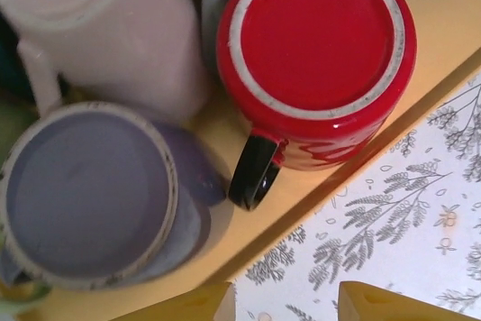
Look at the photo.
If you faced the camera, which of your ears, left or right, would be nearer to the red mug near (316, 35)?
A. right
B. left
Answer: B.
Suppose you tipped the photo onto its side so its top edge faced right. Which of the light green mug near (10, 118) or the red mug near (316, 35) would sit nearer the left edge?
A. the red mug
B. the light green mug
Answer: B.
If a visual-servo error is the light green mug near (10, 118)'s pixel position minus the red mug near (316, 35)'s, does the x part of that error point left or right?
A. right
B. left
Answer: B.
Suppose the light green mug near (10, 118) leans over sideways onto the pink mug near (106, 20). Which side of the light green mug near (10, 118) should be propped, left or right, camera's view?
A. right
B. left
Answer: A.
